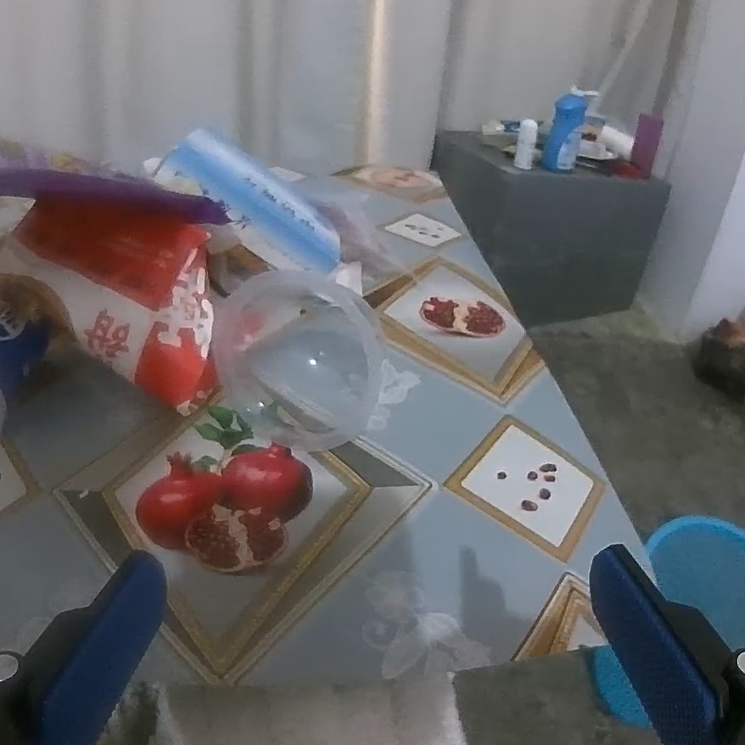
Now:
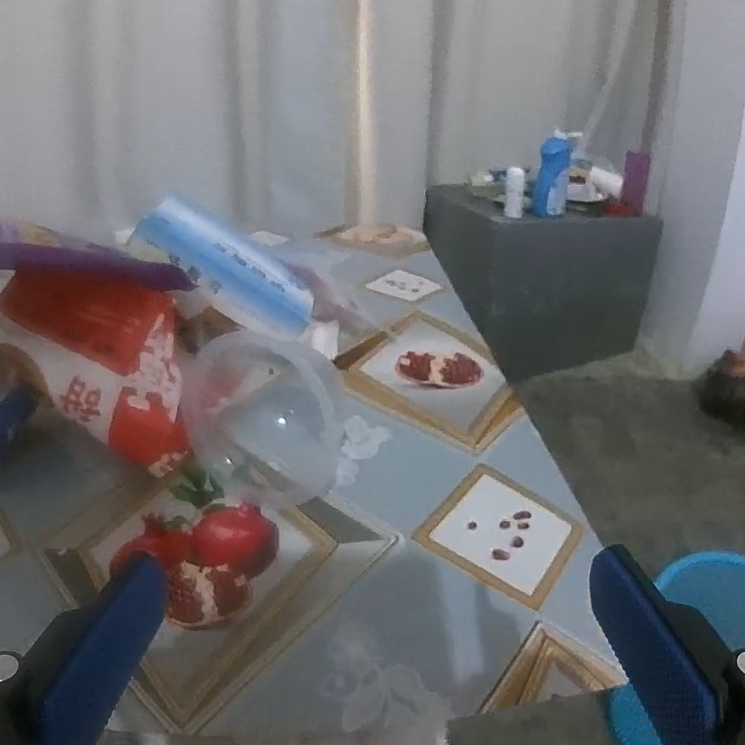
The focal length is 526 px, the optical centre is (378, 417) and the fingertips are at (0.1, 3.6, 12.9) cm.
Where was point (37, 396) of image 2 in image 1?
[57, 331]
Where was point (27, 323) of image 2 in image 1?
[51, 255]
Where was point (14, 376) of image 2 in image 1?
[34, 310]
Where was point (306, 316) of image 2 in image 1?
[335, 256]
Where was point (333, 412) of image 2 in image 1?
[378, 355]
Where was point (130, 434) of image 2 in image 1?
[160, 370]
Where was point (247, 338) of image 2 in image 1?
[284, 277]
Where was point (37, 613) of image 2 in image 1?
[57, 559]
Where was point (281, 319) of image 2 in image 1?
[311, 258]
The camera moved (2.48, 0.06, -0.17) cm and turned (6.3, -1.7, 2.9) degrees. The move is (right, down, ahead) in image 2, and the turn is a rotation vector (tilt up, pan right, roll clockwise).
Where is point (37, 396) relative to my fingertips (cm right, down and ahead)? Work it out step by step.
Same point in image 1: (57, 331)
Lens distortion: too large to triangulate
Depth by eye ~ 25.6 cm
Right of the camera ~ -19.6 cm
Down from the camera ~ -1.2 cm
Offset = (right, down, depth) - fingertips = (-19.6, -1.2, 25.6) - (0.1, 3.6, 12.9) = (-19.7, -4.8, 12.7) cm
Would the fingertips close on that exact spot? no
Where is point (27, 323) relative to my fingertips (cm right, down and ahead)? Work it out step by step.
Same point in image 1: (51, 255)
Lens distortion: too large to triangulate
Depth by eye ~ 22.7 cm
Right of the camera ~ -18.4 cm
Down from the camera ~ -4.9 cm
Offset = (right, down, depth) - fingertips = (-18.4, -4.9, 22.7) - (0.1, 3.6, 12.9) = (-18.5, -8.5, 9.8) cm
Would the fingertips close on that exact spot? no
